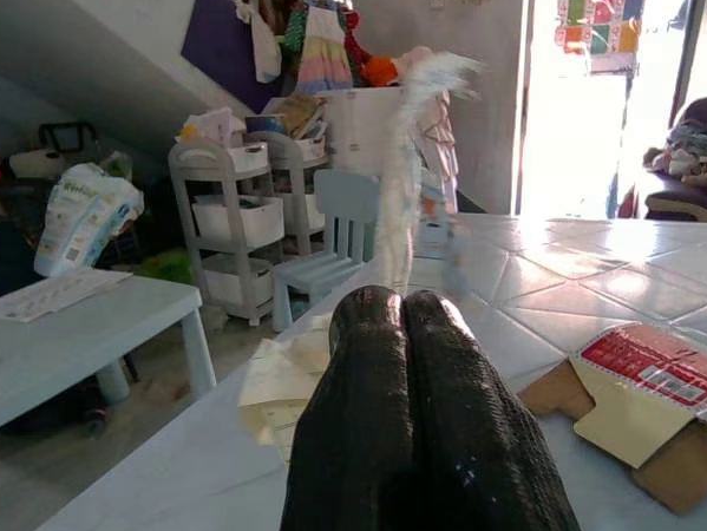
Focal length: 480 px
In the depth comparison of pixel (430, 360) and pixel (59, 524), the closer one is pixel (430, 360).
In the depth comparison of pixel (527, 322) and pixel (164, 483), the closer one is pixel (164, 483).
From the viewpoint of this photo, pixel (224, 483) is 27.5 cm away.
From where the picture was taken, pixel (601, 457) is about 27.1 cm away.
